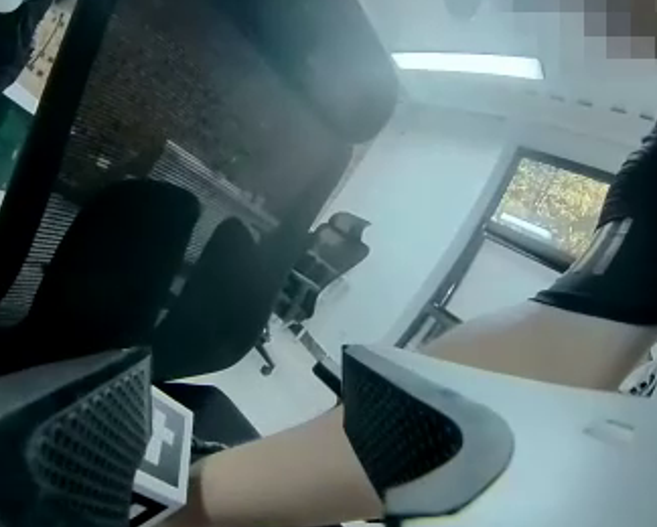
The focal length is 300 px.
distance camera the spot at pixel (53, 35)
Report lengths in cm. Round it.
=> 106 centimeters
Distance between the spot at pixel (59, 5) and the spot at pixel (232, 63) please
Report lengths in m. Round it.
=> 2.17 meters
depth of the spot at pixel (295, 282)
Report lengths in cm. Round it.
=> 176 centimeters
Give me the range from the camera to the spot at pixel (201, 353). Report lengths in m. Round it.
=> 0.47 meters
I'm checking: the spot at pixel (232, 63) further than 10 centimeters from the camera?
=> yep
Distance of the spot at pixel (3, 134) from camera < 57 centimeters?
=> nope
